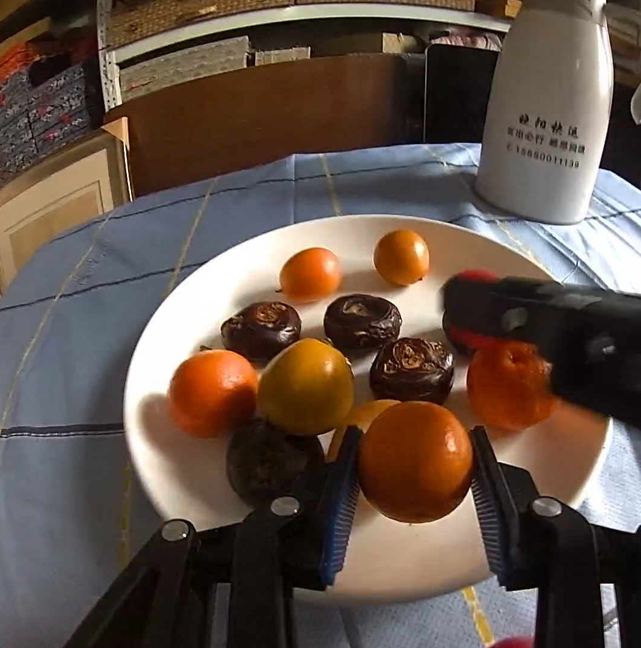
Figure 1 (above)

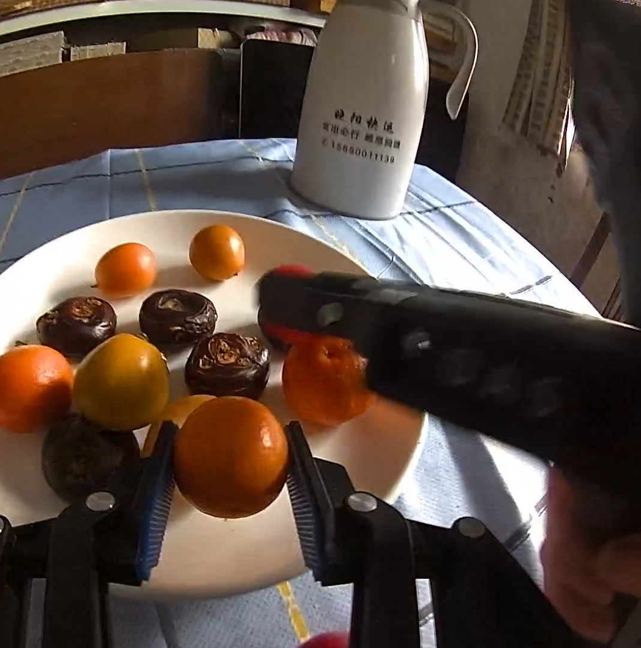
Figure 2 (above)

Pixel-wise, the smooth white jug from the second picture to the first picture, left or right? right
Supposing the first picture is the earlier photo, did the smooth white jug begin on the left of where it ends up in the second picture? no
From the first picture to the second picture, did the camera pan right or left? right
